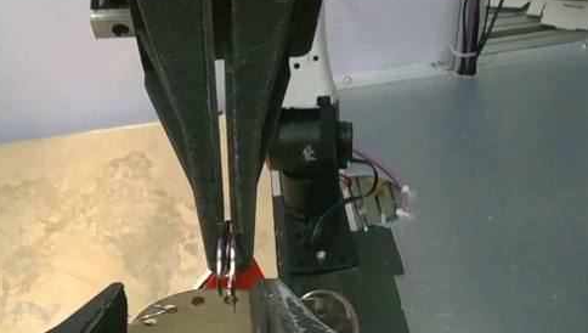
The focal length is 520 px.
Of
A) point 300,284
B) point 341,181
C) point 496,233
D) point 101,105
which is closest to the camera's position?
point 300,284

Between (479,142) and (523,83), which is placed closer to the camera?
(479,142)

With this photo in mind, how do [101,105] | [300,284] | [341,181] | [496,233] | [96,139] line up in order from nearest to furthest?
[300,284], [496,233], [341,181], [96,139], [101,105]

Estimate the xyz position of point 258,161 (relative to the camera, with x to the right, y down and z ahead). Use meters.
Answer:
(-0.010, -0.001, 0.139)

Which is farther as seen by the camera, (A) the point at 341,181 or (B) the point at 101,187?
(B) the point at 101,187

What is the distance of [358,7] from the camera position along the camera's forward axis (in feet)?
2.553

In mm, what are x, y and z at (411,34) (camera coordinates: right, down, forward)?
(168, -192, 811)

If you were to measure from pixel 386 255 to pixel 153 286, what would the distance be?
247mm

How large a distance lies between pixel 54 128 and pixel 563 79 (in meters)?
0.780

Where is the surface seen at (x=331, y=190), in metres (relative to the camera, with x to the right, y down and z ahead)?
(0.035, 0.024, 0.532)

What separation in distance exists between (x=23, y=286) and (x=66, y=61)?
1.250ft

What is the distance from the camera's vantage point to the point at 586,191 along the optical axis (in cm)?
59.8

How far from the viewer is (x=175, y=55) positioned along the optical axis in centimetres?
12.8

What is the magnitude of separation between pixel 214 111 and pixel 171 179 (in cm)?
56.7

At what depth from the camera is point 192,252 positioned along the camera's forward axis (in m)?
0.576

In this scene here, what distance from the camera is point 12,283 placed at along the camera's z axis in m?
0.555

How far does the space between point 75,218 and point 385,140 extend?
16.22 inches

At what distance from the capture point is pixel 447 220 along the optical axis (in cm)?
57.8

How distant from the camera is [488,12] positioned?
80.6 cm

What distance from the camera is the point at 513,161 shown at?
2.123ft

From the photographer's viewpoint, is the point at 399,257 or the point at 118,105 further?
the point at 118,105

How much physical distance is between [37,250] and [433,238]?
0.455 meters

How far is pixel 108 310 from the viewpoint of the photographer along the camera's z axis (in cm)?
10.9
